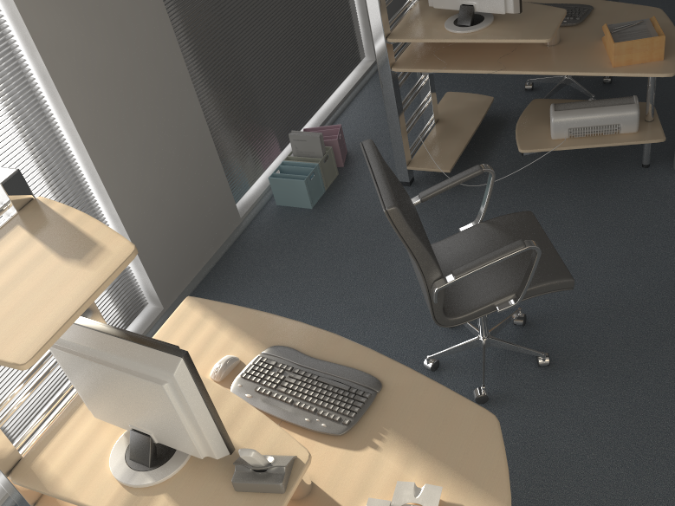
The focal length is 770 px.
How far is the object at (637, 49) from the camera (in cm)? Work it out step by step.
Edge pixels: (603, 44), (664, 43)
Actual size ≈ 29.0 cm
Apparent size = sqrt((664 - 603)^2 + (44 - 43)^2) = 61 px
Distance = focal length * actual size / apparent size = 770 * 29.0 / 61 = 366.1 cm
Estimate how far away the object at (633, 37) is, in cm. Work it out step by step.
Edge pixels: (603, 39), (665, 39)
Actual size ≈ 28.9 cm
Apparent size = 665 - 603 = 62 px
Distance = focal length * actual size / apparent size = 770 * 28.9 / 62 = 358.9 cm
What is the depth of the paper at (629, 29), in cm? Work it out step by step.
Edge pixels: (610, 34), (654, 27)
Actual size ≈ 20.7 cm
Apparent size = sqrt((654 - 610)^2 + (34 - 27)^2) = 45 px
Distance = focal length * actual size / apparent size = 770 * 20.7 / 45 = 354.2 cm
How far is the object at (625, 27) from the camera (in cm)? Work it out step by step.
Edge pixels: (609, 30), (642, 22)
Actual size ≈ 15.9 cm
Apparent size = sqrt((642 - 609)^2 + (30 - 22)^2) = 34 px
Distance = focal length * actual size / apparent size = 770 * 15.9 / 34 = 360.1 cm
